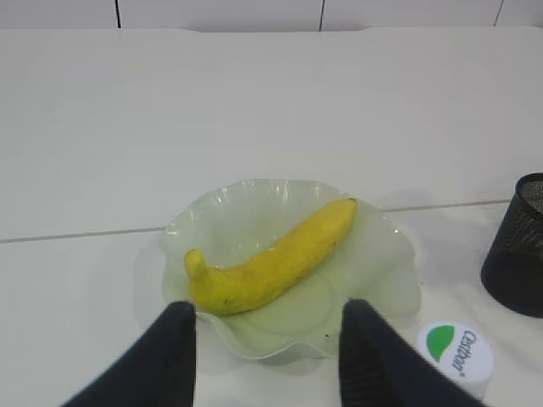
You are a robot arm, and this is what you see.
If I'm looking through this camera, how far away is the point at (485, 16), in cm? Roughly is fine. 112 centimetres
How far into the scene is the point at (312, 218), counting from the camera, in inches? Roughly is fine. 19 inches
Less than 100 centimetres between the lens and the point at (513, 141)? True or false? true
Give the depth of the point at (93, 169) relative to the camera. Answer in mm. 602 millimetres
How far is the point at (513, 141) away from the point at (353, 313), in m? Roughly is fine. 0.71 metres
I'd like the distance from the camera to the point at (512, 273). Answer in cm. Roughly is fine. 46 centimetres
